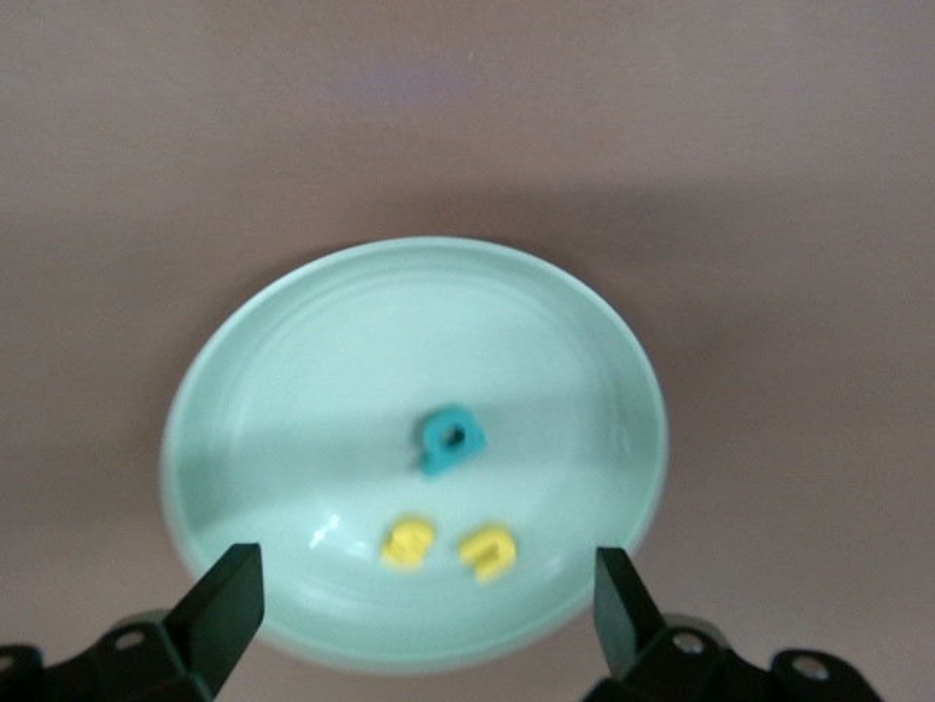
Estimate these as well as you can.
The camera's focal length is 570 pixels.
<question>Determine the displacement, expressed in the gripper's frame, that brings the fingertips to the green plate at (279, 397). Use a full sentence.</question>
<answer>The hand-frame displacement from the fingertips to the green plate at (279, 397) is 6.6 centimetres left, 3.4 centimetres up and 6.9 centimetres forward.</answer>
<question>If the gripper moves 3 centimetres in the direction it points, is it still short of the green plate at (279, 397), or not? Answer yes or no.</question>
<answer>yes</answer>
